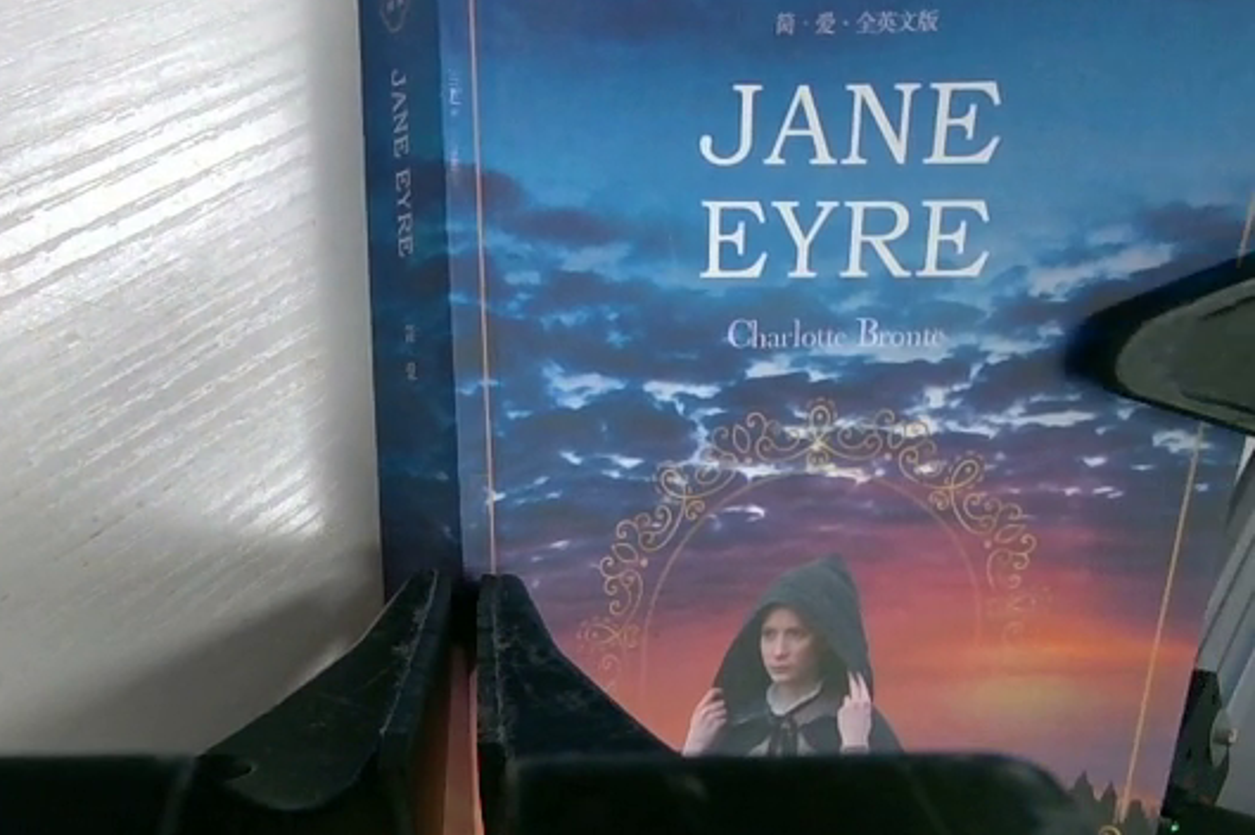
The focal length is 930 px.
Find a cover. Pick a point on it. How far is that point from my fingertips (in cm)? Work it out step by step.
Where the fingertips would meet: at (465, 591), depth ~ 14.9 cm
Cover: at (757, 202), depth ~ 13.9 cm
Ahead = object depth - fingertip depth = 13.9 - 14.9 = -1.0 cm
Right of the fingertips ~ 4.4 cm
Down from the fingertips ~ -5.9 cm
Straight-line distance = sqrt(ahead**2 + right**2 + down**2) = sqrt((-1.0)**2 + 4.4**2 + (-5.9)**2) = 7.4 cm
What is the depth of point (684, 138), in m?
0.134
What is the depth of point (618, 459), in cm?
14.9
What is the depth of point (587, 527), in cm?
15.1
